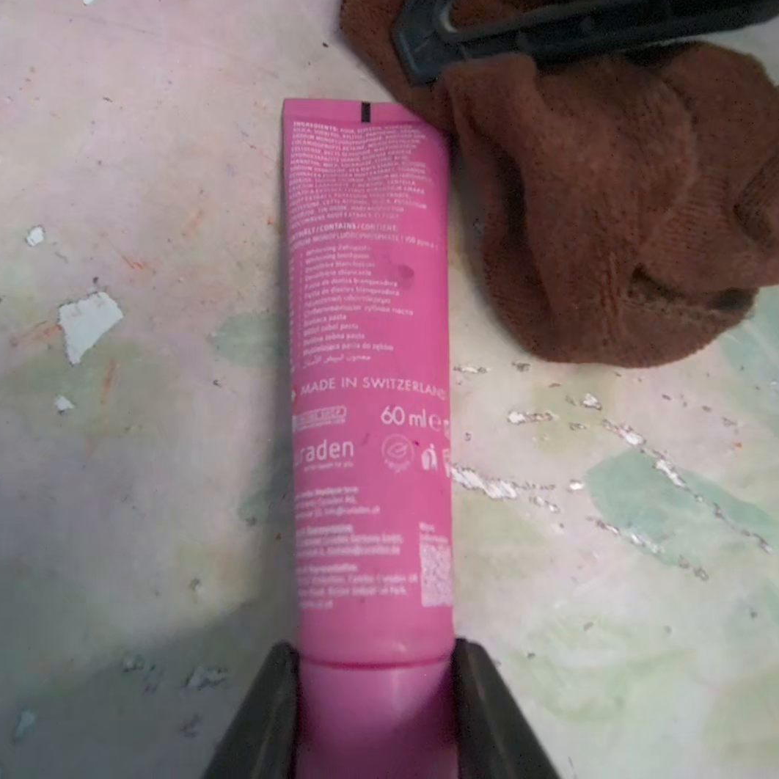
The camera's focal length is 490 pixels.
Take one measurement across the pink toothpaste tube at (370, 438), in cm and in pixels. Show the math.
Real size ≈ 3.1 cm
Edge pixels: (293, 440), (448, 437)
Apparent size = √((448 - 293)² + (440 - 437)²) = 155 px
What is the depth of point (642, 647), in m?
0.111
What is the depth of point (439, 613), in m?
0.088
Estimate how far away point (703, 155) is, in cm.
10.1
